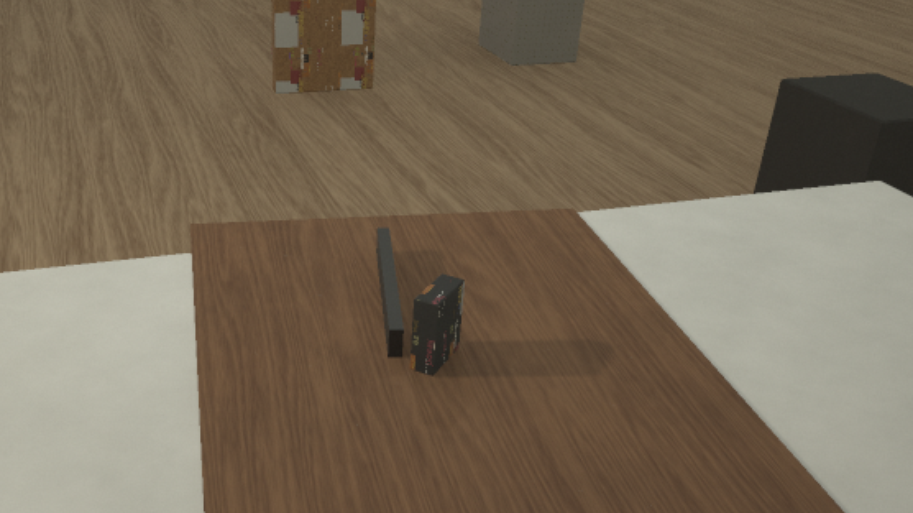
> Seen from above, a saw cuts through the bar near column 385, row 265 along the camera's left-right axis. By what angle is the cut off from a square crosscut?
9 degrees
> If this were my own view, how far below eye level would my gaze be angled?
26 degrees
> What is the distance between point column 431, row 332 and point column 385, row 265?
11.3 centimetres
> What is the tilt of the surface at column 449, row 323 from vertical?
0 degrees
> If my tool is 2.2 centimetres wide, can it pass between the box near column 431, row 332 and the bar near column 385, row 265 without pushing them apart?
No
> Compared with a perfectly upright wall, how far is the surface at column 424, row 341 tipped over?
0 degrees
